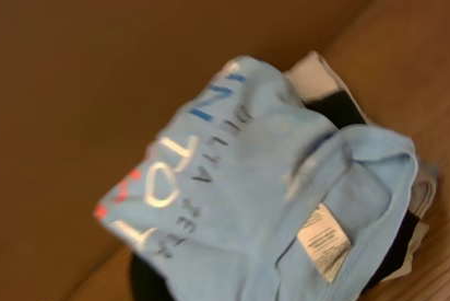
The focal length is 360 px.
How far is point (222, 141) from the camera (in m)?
0.263
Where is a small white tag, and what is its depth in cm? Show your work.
Pixel: (323, 240)
Opposite edges: (308, 218), (341, 266)
Apparent span = sqrt((341 - 308)^2 + (266 - 218)^2) = 58 px
True span ≈ 3.7 cm
Distance = focal length * true span / apparent span = 360 * 3.7 / 58 = 23.0 cm
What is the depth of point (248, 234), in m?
0.252
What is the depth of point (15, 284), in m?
0.491
